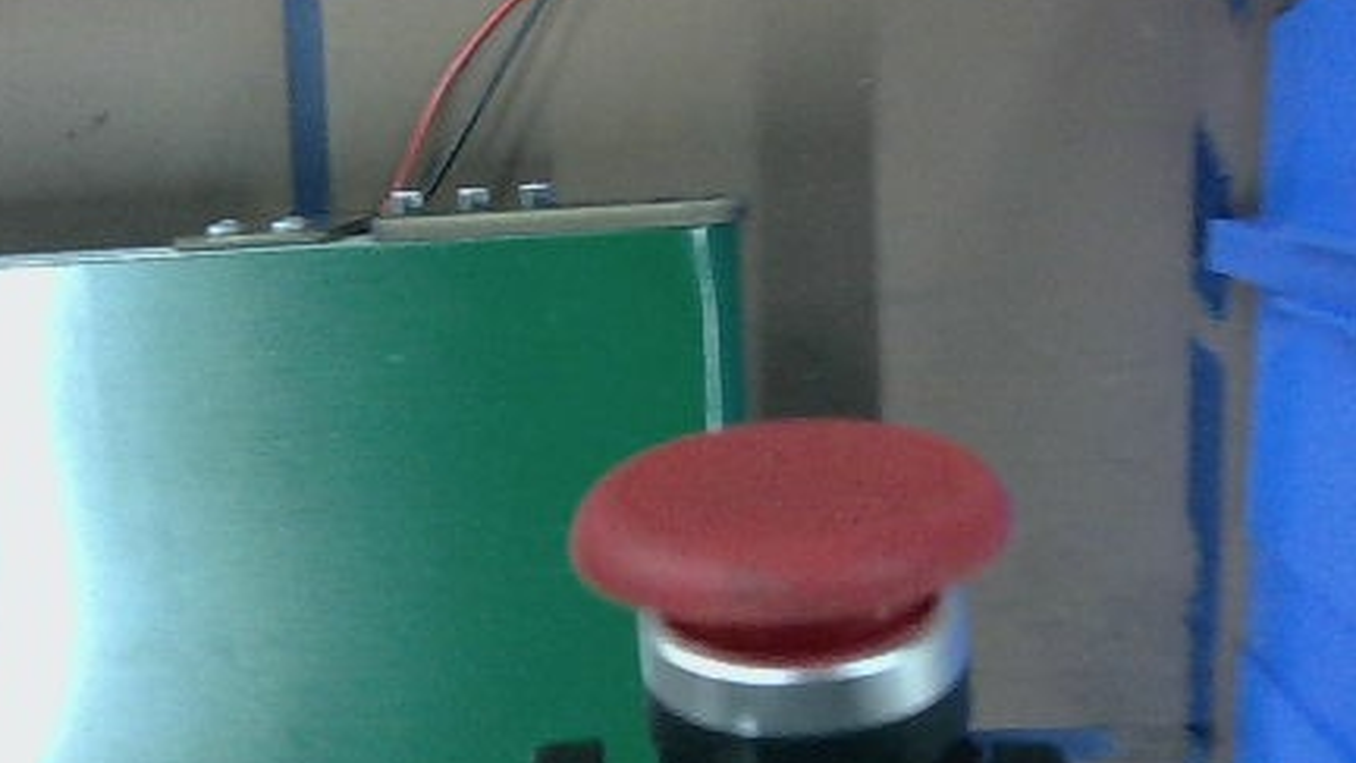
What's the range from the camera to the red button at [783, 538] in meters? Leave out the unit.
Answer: 0.131
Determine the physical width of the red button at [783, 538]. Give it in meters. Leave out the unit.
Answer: 0.041
